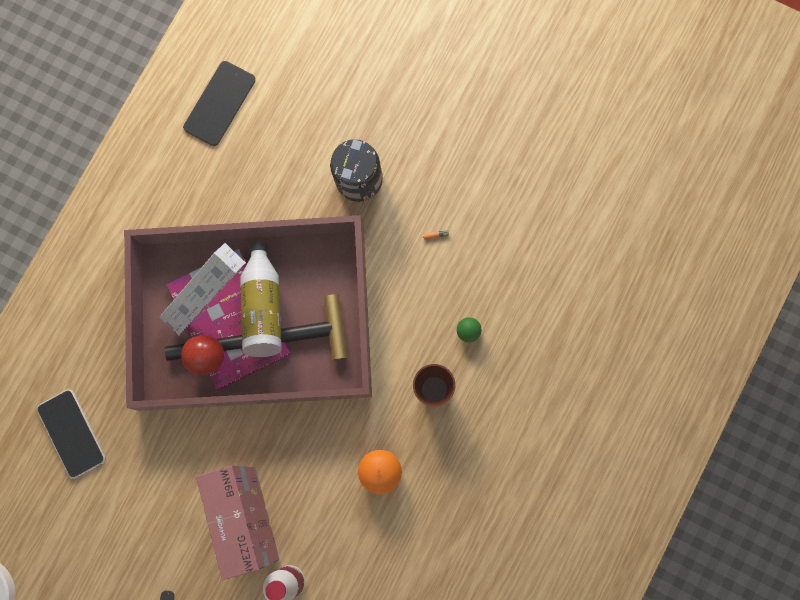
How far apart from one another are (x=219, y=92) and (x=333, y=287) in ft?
1.345

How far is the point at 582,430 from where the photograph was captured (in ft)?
5.930

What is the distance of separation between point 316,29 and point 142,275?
540 mm

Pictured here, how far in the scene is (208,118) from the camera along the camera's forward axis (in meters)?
1.915

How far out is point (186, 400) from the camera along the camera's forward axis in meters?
1.766

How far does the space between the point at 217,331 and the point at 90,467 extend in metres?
0.313

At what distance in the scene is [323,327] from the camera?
182.5 centimetres

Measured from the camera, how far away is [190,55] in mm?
1945

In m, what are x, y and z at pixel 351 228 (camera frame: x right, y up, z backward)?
(-0.083, 0.123, -1.852)

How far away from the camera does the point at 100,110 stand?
113.59 inches

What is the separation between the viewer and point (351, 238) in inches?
73.79

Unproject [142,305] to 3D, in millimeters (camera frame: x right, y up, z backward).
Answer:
(-446, -10, -1866)

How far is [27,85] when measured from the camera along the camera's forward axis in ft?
9.531

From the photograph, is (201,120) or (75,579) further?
(201,120)

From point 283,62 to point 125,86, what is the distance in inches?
43.45
